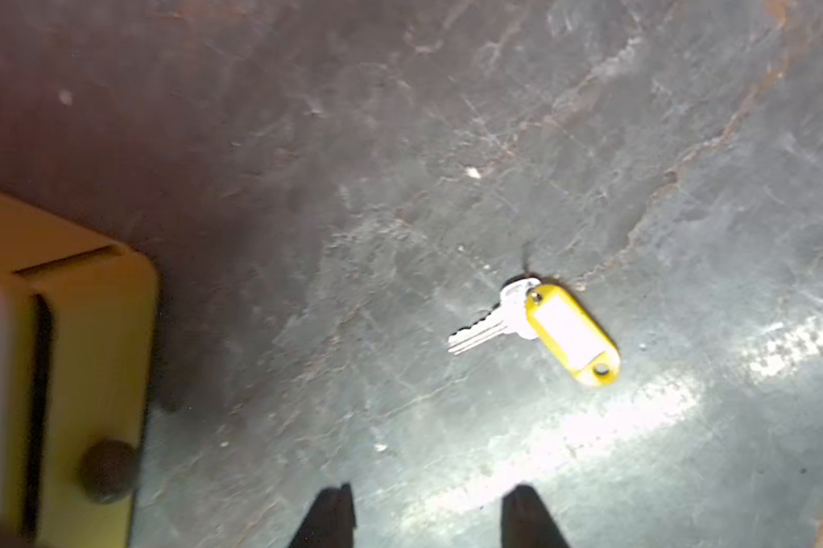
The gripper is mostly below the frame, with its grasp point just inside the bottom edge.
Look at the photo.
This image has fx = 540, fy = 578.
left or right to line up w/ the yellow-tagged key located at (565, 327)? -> Right.
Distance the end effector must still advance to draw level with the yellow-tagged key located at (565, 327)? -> Roughly 127 millimeters.
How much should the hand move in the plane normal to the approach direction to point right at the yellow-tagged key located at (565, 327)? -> Right by 62 millimeters, down by 58 millimeters.
